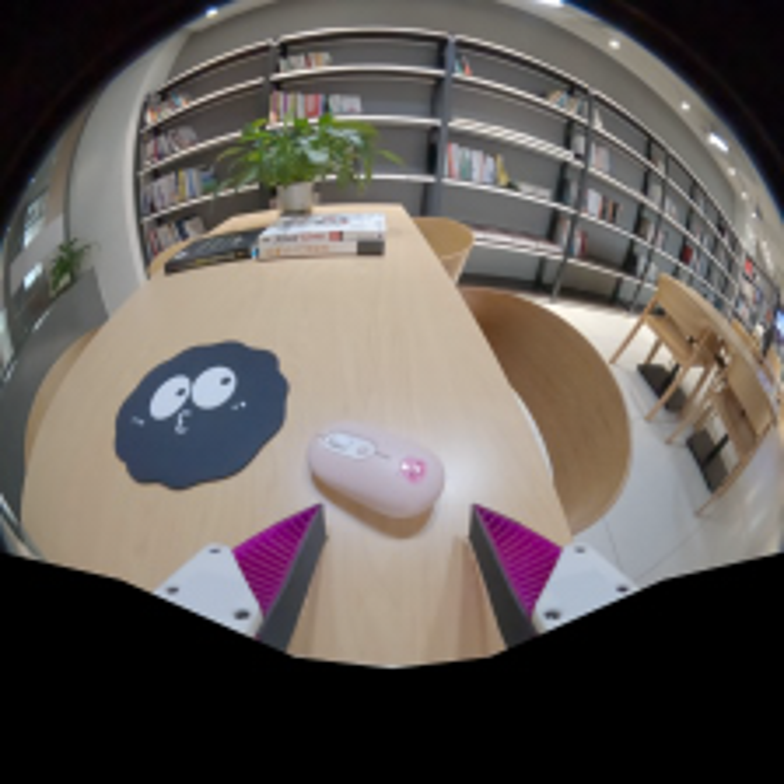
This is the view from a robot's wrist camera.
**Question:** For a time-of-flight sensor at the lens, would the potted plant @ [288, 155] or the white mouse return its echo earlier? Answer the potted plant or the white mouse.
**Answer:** the white mouse

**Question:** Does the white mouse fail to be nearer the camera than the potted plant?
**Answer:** no

